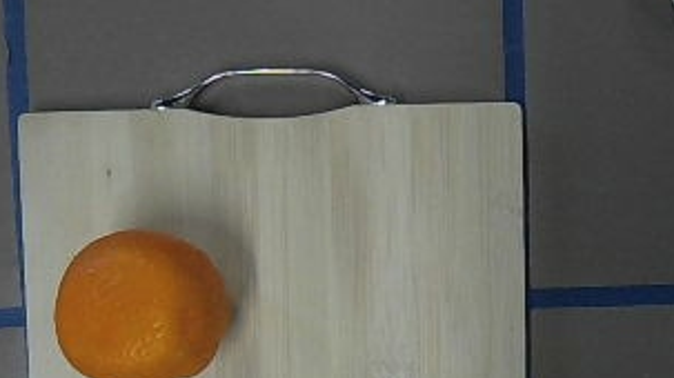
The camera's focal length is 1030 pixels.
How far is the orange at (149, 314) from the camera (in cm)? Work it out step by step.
Actual span ≈ 7.4 cm
Endpoints: (64, 272), (217, 348)
Apparent span = √((217 − 64)² + (348 − 272)²) = 171 px
Distance from the camera = focal length × actual span / apparent span = 1030 × 7.4 / 171 = 44.6 cm
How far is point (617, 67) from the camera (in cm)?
49.9
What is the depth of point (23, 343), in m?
0.517
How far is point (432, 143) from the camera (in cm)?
49.4
